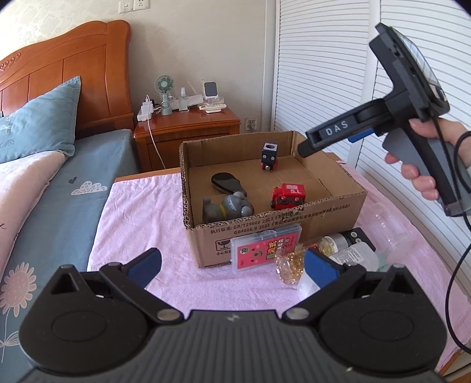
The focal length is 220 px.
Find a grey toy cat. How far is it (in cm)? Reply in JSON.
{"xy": [234, 206], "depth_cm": 28.8}
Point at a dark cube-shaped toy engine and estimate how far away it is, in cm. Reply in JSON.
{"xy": [268, 162], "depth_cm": 41.8}
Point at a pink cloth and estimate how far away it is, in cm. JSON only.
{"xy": [141, 217], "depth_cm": 35.0}
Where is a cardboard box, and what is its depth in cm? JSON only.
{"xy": [332, 218], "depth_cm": 27.7}
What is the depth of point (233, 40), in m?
1.04
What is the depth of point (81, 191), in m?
0.56
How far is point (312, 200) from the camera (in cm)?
35.5
